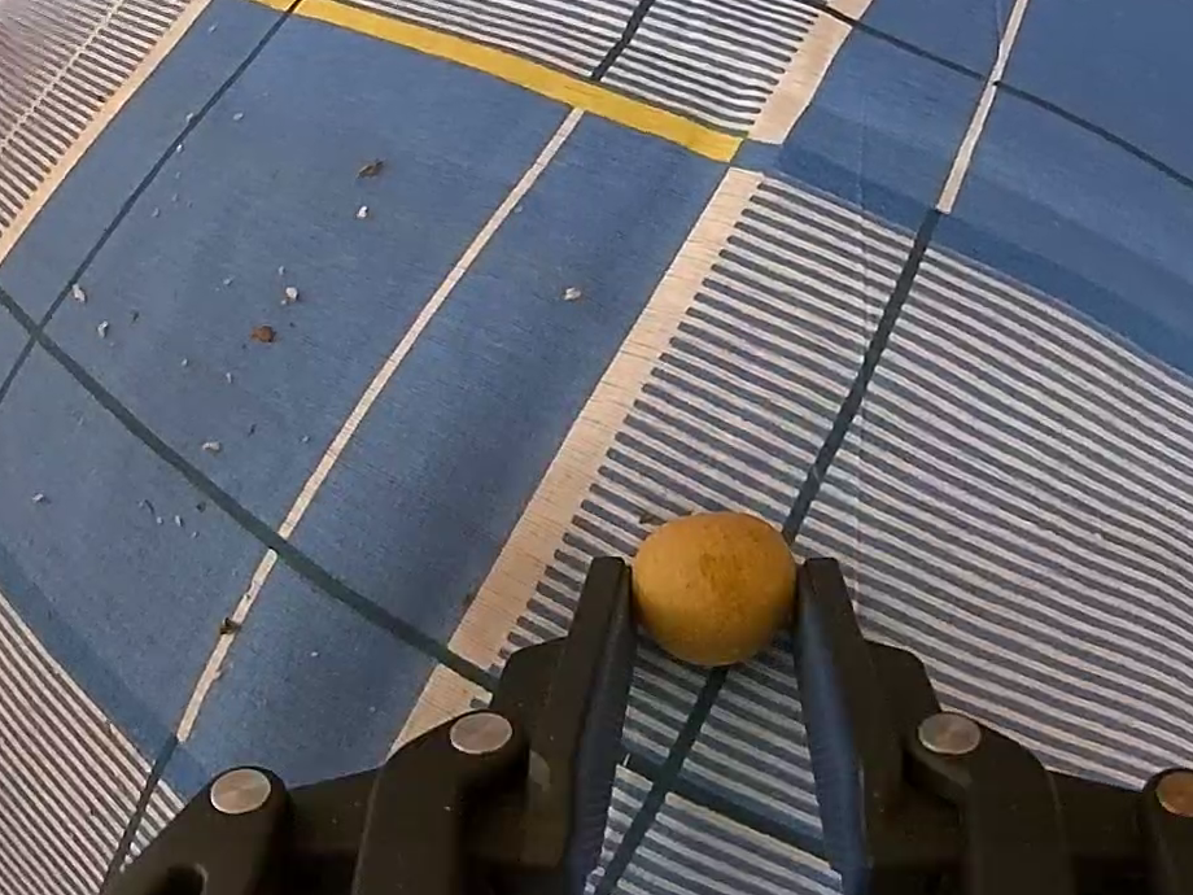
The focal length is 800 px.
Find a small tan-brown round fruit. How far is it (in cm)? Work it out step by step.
Location: (711, 572)
Edge pixels: (634, 589), (792, 589)
Size in the image = 792 - 634 = 158 px
Real size ≈ 2.3 cm
Depth = focal length · real size / size in the image = 800 · 2.3 / 158 = 11.6 cm
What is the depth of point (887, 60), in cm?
16.8
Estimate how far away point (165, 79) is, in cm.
17.0
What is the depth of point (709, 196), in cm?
15.3
